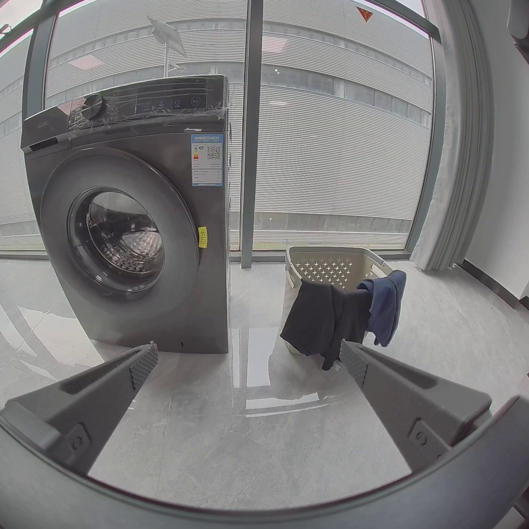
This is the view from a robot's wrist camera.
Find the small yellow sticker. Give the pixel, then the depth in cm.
(201, 236), 46.1 cm
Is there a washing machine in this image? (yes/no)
yes
